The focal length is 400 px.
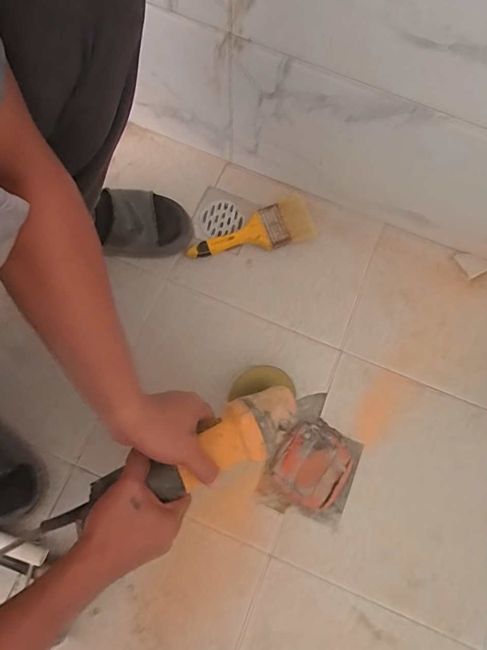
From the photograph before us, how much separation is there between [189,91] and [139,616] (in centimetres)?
71.7

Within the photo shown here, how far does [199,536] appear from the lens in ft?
1.880

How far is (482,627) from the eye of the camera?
21.95 inches

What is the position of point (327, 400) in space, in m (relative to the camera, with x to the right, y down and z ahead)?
(0.129, 0.110, 0.613)

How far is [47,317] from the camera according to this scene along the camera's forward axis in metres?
0.356

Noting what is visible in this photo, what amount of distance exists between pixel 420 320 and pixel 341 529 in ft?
1.084

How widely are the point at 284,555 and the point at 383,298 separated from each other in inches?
15.75

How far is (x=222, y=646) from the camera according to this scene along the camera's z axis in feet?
1.806

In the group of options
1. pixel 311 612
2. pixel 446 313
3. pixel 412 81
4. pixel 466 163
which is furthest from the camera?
pixel 446 313

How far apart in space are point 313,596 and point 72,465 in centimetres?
37.1

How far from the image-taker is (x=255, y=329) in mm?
628

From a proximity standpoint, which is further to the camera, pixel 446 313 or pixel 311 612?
pixel 446 313

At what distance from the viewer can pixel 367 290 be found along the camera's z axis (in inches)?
25.23

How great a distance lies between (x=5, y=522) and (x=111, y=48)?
58.0 centimetres

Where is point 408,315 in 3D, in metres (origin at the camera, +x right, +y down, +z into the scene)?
(0.267, -0.019, 0.636)

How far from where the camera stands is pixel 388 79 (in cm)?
40.2

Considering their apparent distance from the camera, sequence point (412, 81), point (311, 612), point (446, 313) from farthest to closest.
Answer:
1. point (446, 313)
2. point (311, 612)
3. point (412, 81)

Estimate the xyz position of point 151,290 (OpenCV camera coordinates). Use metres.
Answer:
(-0.148, -0.060, 0.643)

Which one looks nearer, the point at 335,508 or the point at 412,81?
the point at 412,81

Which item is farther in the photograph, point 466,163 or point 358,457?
point 358,457

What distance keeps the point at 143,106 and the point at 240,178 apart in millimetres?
199

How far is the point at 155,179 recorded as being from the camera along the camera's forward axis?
67.0cm

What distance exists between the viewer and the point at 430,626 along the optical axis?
21.90 inches
